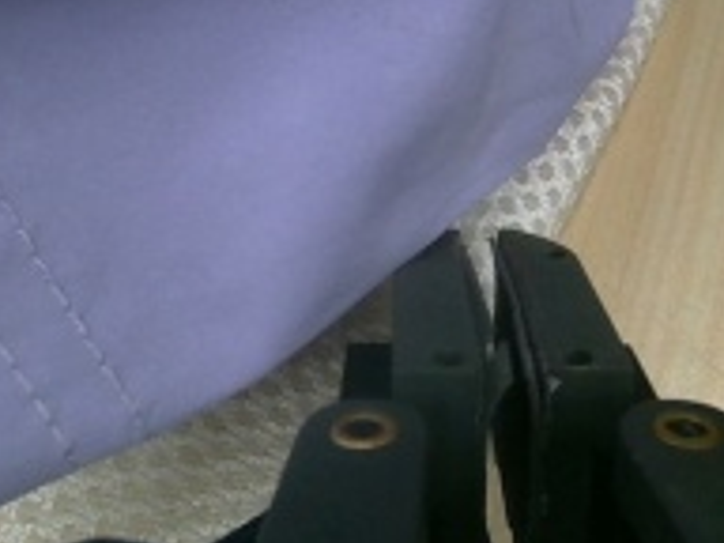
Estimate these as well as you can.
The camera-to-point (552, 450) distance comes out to 2.9 inches.
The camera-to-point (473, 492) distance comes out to 3.0 inches.
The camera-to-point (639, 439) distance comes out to 2.6 inches.
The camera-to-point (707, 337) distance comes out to 5.6 inches.
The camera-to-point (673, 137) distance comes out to 6.2 inches.
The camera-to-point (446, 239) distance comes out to 4.5 inches.
